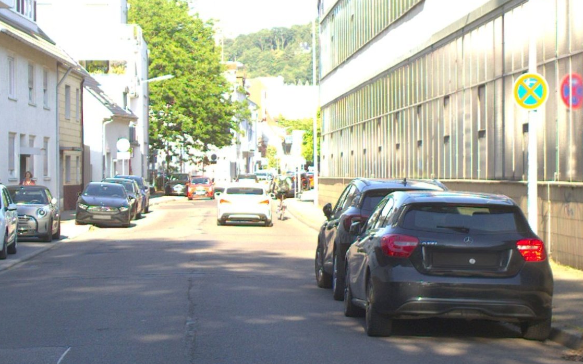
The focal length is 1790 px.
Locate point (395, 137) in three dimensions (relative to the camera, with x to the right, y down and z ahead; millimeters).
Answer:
(3224, -1368, 55845)

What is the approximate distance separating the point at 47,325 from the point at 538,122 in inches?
568

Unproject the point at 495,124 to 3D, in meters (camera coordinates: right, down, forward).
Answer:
(4.09, -1.14, 36.02)

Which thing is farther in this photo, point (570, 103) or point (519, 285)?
point (570, 103)

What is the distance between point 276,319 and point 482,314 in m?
3.10

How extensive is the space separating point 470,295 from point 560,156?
1256cm

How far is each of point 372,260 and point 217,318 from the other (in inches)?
70.4

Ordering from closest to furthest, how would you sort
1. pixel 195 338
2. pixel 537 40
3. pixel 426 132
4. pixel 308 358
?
pixel 308 358 < pixel 195 338 < pixel 537 40 < pixel 426 132

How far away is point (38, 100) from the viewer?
6332 centimetres

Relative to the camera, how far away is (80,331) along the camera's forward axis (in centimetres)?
1771

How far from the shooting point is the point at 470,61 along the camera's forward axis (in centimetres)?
3919

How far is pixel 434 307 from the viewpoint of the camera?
56.0 ft

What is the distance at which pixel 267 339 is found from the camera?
55.2ft

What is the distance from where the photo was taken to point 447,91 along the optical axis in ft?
141

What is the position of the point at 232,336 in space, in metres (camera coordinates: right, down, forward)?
(-0.56, 1.46, 17.04)

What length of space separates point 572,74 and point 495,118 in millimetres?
8051

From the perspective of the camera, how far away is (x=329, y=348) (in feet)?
53.3

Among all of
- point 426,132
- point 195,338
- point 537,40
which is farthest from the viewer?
point 426,132

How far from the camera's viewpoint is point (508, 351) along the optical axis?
54.1ft

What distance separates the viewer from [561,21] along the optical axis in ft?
95.1

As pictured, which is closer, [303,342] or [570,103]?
[303,342]

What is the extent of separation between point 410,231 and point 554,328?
1.69 metres

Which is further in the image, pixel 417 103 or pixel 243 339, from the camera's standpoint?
pixel 417 103
